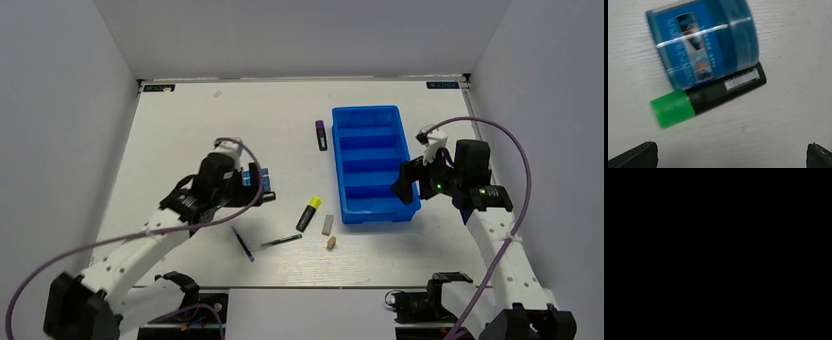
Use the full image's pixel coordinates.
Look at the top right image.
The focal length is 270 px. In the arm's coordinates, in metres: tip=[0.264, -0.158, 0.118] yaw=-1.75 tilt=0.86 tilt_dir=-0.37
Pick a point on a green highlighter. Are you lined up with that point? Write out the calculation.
Green highlighter: pixel (708, 94)
Where the gripper would land if lowered vertically: (711, 131)
Offset right in the image ≈ -0.005 m
Offset up in the image ≈ 0.034 m
Image right, in the arm's axes = (cos(yaw), sin(yaw)) = (cos(-1.75), sin(-1.75)) = (-0.178, -0.984)
Image up, in the arm's axes = (-sin(yaw), cos(yaw)) = (0.984, -0.178)
Move = offset right · image right + offset up · image up = -0.005 · (-0.178, -0.984) + 0.034 · (0.984, -0.178) = (0.034, -0.001) m
Target = tip + move = (0.264, -0.158) + (0.034, -0.001) = (0.298, -0.159) m
Distance to move = √(0.034² + (-0.001)²) = 0.034 m
Lined up (within 0.02 m)? 0.034 ≥ 0.02, so no
